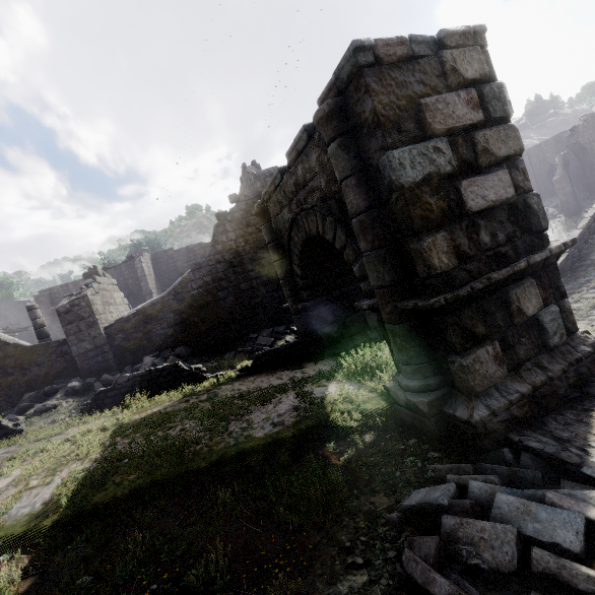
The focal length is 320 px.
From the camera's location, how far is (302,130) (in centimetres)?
646

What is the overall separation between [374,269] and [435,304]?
125 cm

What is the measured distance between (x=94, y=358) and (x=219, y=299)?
18.7ft

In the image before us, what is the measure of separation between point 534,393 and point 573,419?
1.81 feet

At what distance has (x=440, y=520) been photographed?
3.79 metres

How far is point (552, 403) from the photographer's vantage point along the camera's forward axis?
16.7 feet

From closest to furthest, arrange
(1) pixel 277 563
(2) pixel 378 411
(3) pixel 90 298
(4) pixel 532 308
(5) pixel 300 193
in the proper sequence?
(1) pixel 277 563 < (4) pixel 532 308 < (2) pixel 378 411 < (5) pixel 300 193 < (3) pixel 90 298

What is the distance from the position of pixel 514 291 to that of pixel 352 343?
5747 millimetres

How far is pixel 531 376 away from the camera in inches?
201

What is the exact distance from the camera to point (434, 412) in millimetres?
5232

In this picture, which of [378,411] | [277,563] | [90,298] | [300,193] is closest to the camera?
[277,563]

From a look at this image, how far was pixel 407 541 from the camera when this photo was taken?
12.0ft

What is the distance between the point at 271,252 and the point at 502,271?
7110 millimetres

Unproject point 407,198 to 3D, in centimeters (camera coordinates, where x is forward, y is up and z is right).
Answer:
(458, 141, 155)

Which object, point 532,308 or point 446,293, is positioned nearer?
point 446,293

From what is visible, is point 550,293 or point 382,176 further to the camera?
point 550,293

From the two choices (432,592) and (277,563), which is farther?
(277,563)

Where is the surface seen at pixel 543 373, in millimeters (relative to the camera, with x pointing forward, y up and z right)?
(5137, -1160, 3807)

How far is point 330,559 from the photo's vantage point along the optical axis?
3604mm

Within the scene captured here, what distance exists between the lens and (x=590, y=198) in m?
31.8

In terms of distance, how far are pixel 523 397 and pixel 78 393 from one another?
14024mm

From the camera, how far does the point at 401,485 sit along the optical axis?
4.55 metres

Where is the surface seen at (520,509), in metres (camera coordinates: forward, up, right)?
(3.42, -2.15, 2.27)
